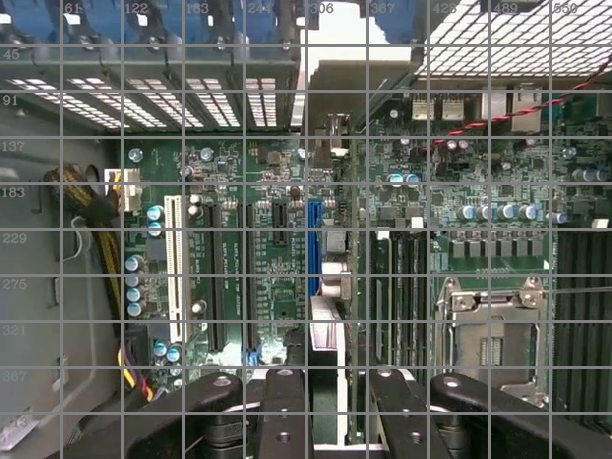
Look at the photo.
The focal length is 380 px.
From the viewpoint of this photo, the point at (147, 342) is 22.5 centimeters away.
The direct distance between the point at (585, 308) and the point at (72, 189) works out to 30.4 centimeters.
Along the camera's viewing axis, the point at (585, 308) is 24.6 centimeters out.
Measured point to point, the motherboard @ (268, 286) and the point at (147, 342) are 7.9 centimeters apart.
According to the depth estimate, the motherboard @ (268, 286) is 23.2 centimeters from the camera.
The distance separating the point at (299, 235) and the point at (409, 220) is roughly 6.6 centimeters.
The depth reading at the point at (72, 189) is 15.6 centimeters.
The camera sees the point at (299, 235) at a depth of 23.1 centimeters.
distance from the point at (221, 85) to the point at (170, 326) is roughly 14.2 centimeters
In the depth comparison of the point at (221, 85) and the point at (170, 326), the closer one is the point at (221, 85).
